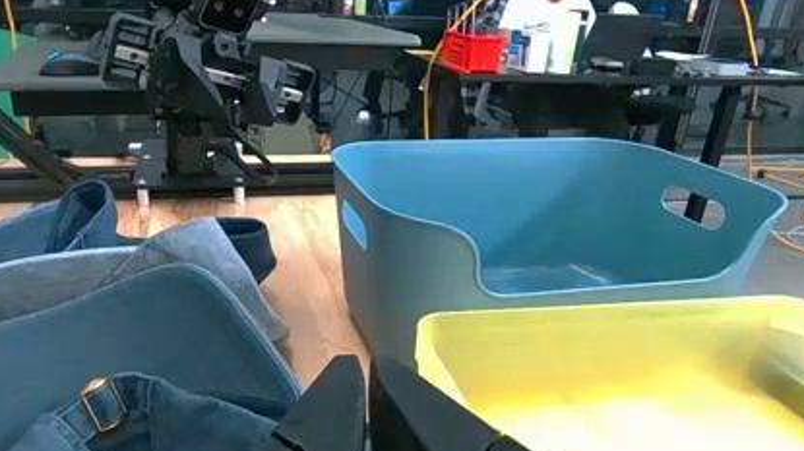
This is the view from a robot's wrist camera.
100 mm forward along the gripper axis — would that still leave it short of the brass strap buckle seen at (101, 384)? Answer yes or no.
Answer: yes
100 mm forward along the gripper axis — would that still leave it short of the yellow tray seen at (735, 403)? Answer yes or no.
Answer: yes
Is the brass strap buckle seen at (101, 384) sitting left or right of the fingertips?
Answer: left
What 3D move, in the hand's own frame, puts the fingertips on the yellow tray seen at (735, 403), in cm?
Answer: 25.4 cm right, 15.8 cm down, 24.0 cm forward
